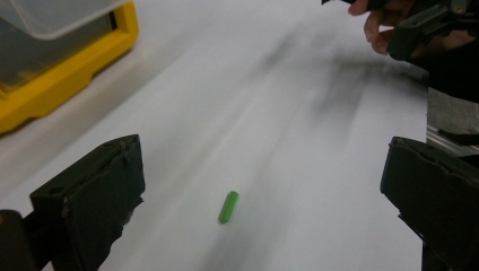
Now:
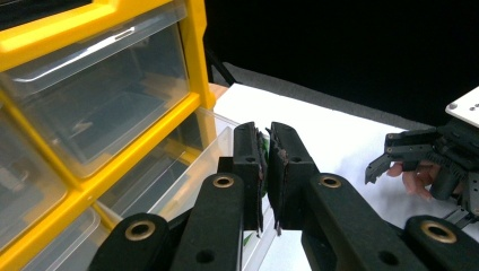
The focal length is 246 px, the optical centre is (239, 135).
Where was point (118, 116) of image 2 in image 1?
out of view
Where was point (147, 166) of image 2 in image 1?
out of view
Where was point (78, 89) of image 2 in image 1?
out of view
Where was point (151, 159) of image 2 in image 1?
out of view
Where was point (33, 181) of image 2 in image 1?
out of view
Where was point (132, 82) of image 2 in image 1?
out of view
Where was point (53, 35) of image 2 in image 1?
out of view
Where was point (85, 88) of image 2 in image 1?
out of view
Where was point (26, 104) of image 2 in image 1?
out of view
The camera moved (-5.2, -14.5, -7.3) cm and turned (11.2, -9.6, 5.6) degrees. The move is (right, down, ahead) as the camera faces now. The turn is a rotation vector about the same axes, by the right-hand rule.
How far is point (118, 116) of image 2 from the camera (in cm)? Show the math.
In image 1: out of view, so can't triangulate
Depth by eye ~ 16.7 cm
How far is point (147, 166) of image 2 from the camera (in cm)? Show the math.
In image 1: out of view, so can't triangulate
Depth by eye ~ 28.5 cm
